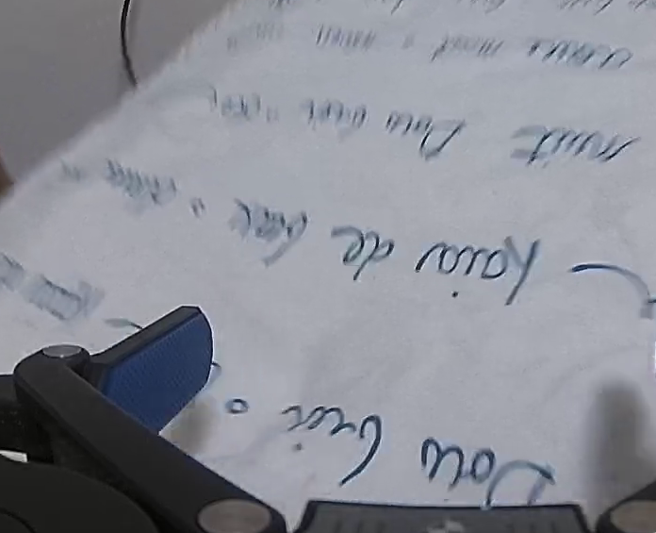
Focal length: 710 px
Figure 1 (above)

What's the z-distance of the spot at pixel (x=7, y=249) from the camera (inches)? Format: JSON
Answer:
{"estimate_in": 11.4}
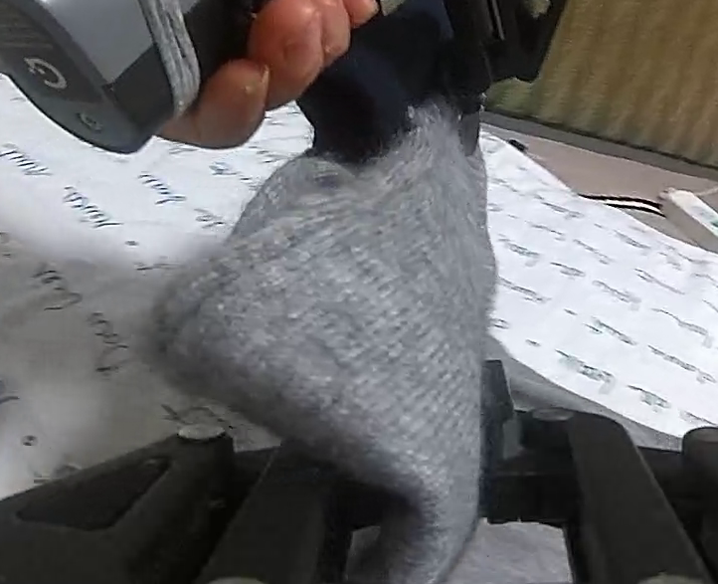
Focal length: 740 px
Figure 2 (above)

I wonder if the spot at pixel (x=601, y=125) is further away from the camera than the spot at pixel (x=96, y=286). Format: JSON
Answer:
{"estimate": true}
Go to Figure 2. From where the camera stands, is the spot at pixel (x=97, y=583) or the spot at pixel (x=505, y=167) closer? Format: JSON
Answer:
{"estimate": "spot at pixel (x=97, y=583)"}
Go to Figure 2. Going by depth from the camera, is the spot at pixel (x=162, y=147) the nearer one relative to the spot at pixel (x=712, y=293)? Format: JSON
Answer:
{"estimate": true}
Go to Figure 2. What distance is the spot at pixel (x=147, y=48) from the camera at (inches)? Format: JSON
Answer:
{"estimate_in": 4.8}
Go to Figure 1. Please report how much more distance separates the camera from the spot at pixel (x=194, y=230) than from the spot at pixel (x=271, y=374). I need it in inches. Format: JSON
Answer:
{"estimate_in": 2.4}
